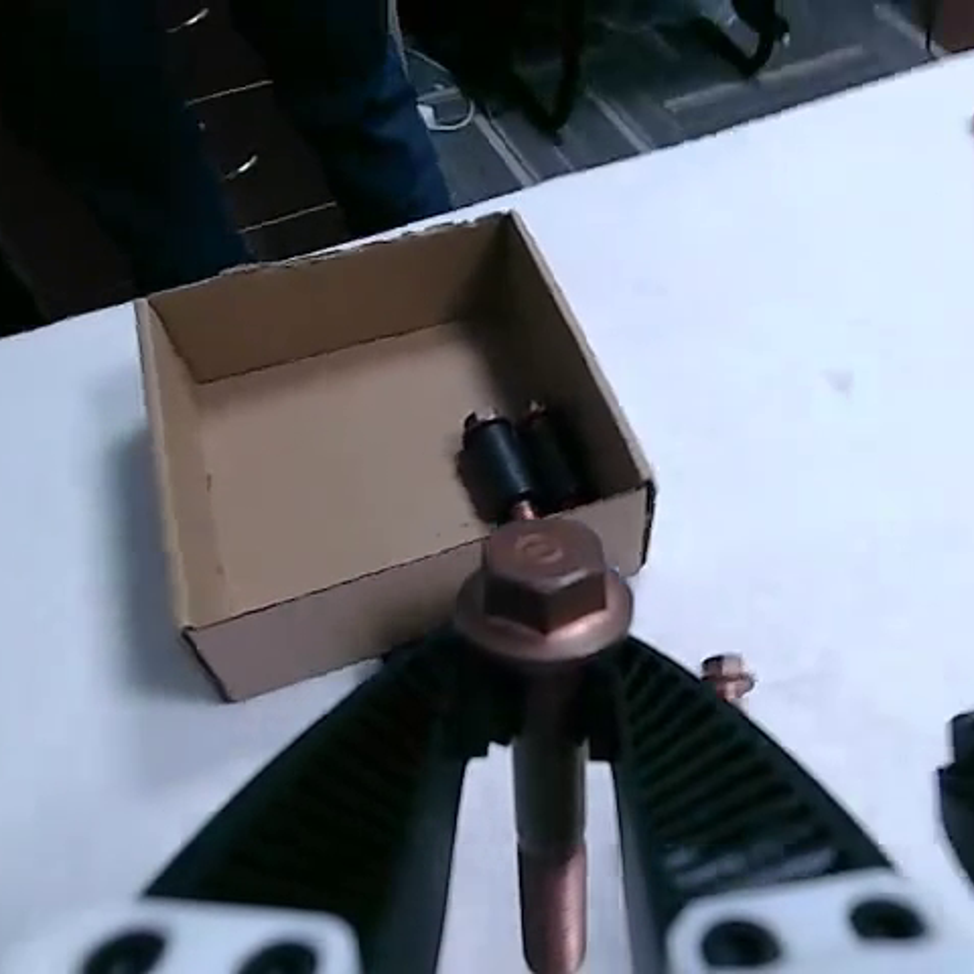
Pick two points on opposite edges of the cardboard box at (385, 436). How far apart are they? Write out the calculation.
Actual span ≈ 16.0 cm
Edges: (160, 509), (596, 369)
Span in pixels = √((596 - 160)² + (509 - 369)²) = 458 px
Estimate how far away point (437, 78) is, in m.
1.953
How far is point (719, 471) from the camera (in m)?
0.375
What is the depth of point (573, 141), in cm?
180.2
